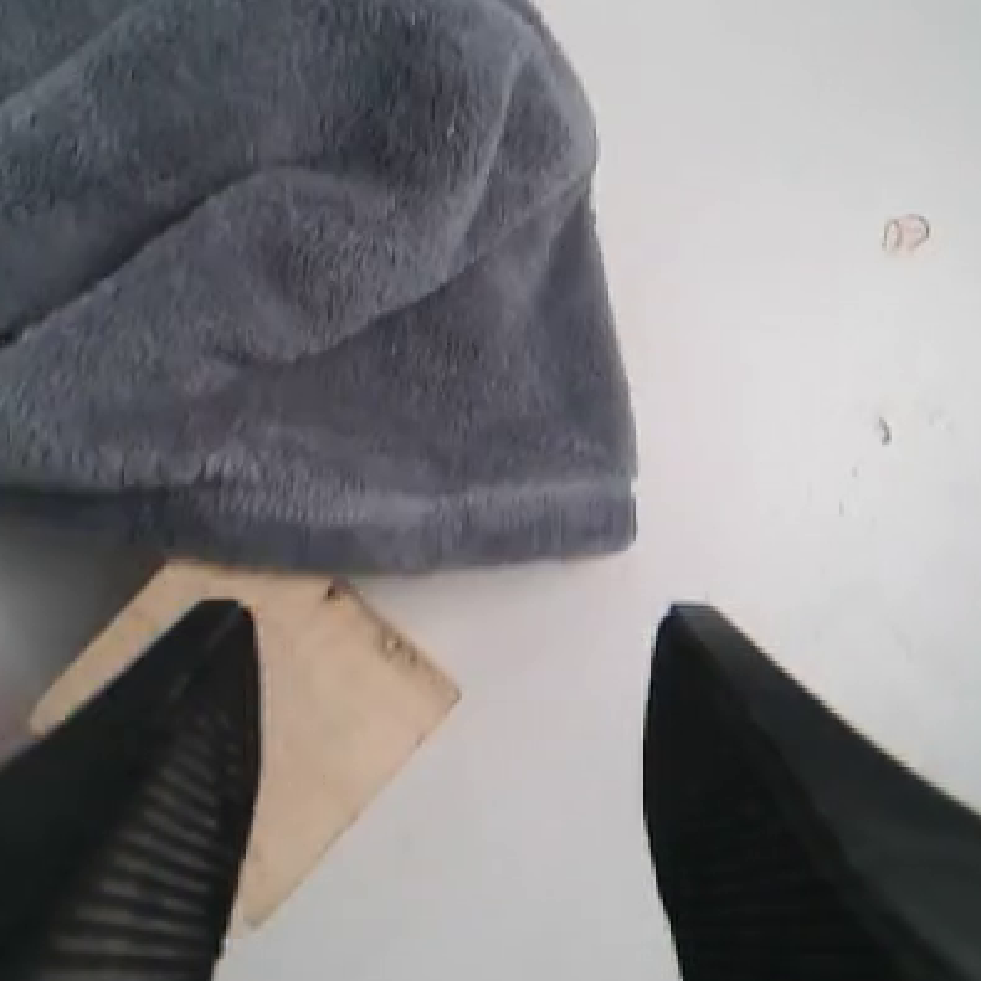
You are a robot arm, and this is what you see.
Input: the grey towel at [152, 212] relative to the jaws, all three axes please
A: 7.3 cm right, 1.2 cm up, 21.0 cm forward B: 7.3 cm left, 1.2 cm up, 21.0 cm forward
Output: B: 7.3 cm left, 1.2 cm up, 21.0 cm forward
